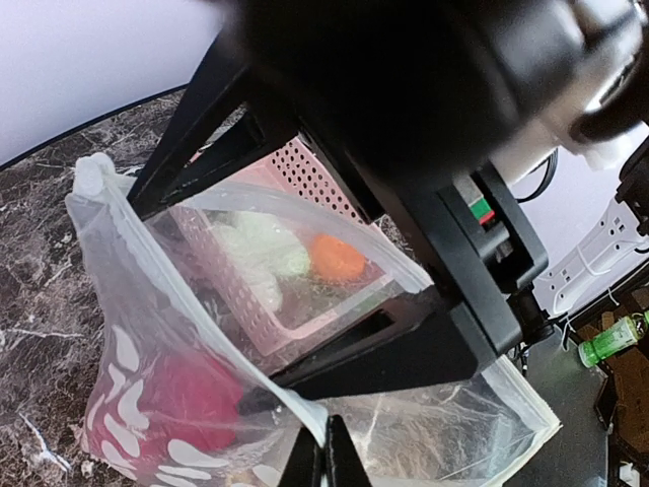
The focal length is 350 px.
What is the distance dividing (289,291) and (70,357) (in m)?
0.247

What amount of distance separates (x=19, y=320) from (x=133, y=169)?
0.263 m

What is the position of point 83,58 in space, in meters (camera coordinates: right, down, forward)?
(-0.349, -0.280, 0.390)

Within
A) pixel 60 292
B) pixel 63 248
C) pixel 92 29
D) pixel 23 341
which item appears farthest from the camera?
pixel 92 29

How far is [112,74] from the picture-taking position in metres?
0.466

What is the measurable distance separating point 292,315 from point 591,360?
740 mm

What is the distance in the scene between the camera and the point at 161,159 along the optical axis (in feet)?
0.339

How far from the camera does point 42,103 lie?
371mm

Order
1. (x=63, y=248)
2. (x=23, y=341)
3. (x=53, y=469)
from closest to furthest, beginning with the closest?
(x=53, y=469) < (x=23, y=341) < (x=63, y=248)

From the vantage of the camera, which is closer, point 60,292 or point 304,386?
point 304,386

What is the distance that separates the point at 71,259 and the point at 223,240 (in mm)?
184

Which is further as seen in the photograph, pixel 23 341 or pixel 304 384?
pixel 23 341

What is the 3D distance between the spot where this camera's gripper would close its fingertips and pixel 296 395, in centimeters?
1.3

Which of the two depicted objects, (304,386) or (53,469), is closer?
(304,386)

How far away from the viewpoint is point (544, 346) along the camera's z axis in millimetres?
598

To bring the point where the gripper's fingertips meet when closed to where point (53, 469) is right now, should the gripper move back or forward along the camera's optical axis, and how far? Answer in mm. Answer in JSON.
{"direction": "forward", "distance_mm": 108}

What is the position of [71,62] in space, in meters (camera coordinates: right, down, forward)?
(-0.359, -0.268, 0.374)

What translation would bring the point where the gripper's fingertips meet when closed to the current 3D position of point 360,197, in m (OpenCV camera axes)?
(0.014, -0.072, 0.035)

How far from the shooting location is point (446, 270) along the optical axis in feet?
0.260

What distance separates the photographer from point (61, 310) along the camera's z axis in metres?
0.292

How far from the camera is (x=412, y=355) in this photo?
0.274 ft

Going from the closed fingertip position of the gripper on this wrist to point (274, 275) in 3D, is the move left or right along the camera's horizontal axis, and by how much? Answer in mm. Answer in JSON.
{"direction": "left", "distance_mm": 49}

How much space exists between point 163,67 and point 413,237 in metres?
0.666

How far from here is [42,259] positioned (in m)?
0.310

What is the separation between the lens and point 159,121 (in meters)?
0.530

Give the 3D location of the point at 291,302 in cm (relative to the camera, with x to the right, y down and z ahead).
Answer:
(-2.6, 6.3, 37.6)

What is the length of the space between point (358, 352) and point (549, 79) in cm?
7.8
